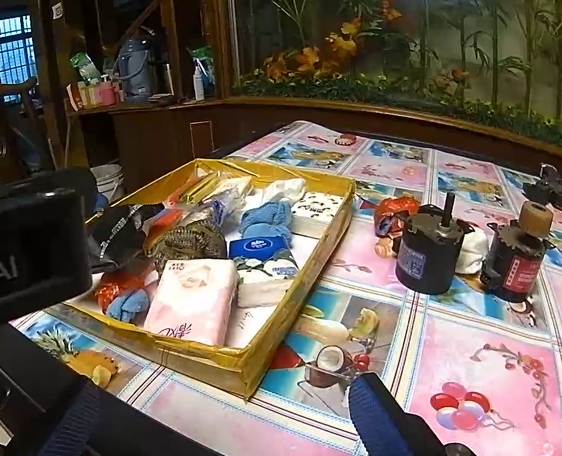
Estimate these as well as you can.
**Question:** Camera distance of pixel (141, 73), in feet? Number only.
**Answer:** 5.3

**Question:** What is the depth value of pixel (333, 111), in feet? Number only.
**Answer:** 4.7

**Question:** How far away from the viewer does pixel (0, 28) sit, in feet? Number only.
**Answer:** 8.6

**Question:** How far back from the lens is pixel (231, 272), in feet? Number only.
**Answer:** 0.9

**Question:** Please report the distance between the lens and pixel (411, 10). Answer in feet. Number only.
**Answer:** 4.0

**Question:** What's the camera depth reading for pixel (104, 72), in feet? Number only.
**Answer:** 6.0

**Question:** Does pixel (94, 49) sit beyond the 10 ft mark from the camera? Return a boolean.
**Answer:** false

